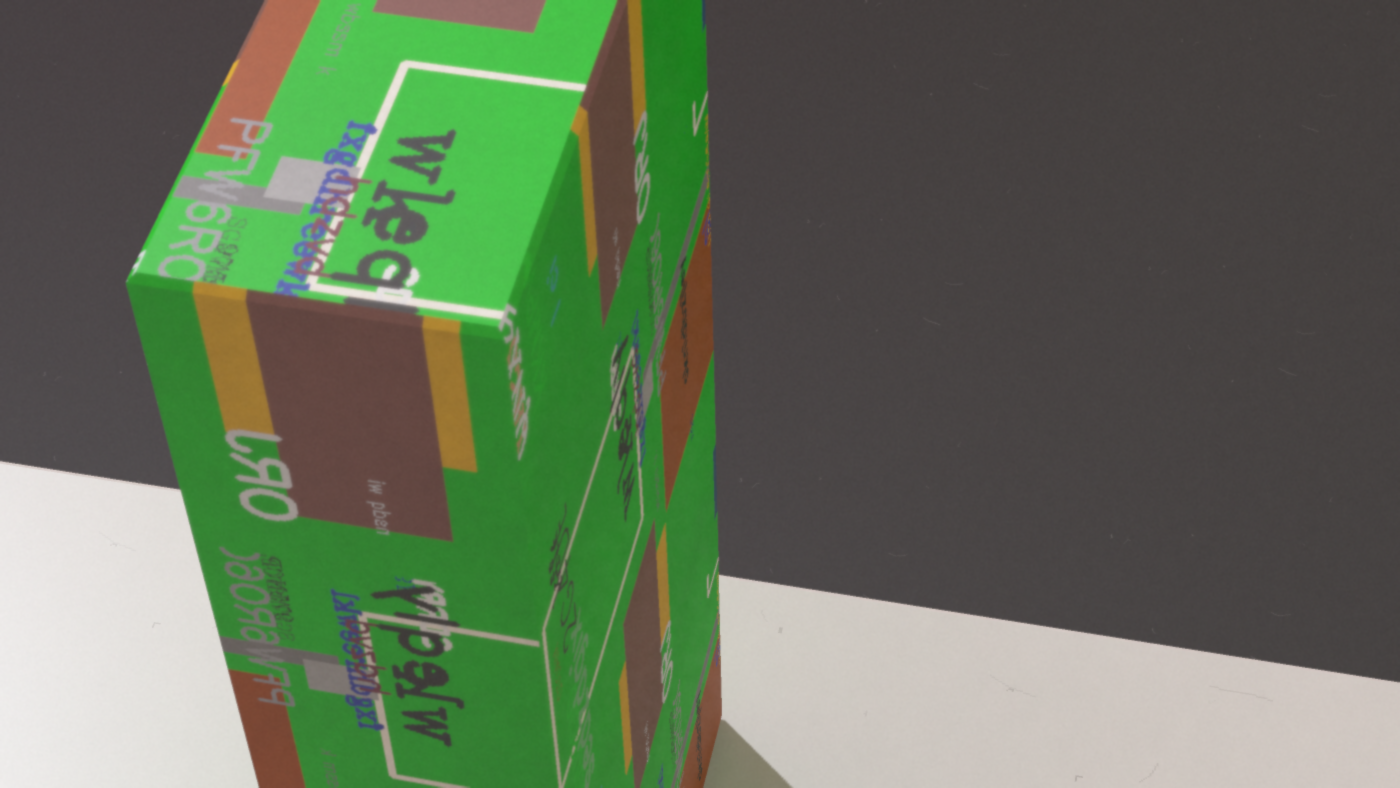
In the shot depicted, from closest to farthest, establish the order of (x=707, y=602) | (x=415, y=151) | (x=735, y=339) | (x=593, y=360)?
(x=415, y=151) → (x=593, y=360) → (x=707, y=602) → (x=735, y=339)

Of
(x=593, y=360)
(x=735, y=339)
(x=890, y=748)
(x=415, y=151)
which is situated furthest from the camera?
(x=735, y=339)

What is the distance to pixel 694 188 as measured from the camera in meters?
0.332

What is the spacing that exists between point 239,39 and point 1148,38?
532mm

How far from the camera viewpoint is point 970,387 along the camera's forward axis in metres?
1.390

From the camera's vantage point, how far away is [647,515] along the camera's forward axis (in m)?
0.334

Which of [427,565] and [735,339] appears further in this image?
[735,339]

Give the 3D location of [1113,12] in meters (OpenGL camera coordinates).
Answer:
(0.243, 0.224, -1.580)

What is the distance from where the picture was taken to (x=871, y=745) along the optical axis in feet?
1.408

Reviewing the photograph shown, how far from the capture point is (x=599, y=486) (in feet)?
0.985

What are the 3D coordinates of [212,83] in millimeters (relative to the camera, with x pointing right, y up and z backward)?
(-282, 180, -1555)

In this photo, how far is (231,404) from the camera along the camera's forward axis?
0.856 ft

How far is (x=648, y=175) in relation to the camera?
0.301 meters

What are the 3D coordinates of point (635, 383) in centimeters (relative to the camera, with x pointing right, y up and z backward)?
(-0.7, 0.1, -31.2)

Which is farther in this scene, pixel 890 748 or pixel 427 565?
pixel 890 748

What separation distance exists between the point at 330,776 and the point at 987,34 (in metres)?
1.302

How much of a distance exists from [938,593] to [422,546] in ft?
3.429

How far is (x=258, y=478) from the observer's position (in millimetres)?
269

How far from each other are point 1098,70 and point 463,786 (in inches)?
50.74

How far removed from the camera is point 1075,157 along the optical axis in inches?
59.07

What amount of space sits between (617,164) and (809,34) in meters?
1.305

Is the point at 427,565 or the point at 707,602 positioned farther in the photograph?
the point at 707,602
